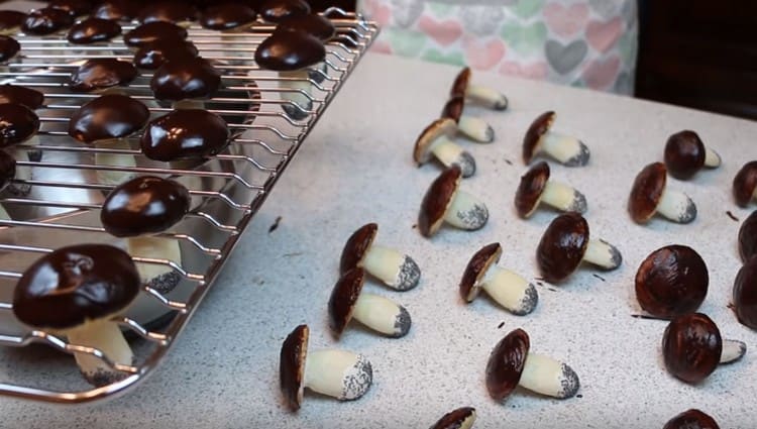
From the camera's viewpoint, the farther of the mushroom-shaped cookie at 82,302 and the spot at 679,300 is the spot at 679,300.
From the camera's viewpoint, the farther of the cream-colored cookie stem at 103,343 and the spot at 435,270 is the spot at 435,270.
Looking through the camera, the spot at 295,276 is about 59.8 centimetres away.
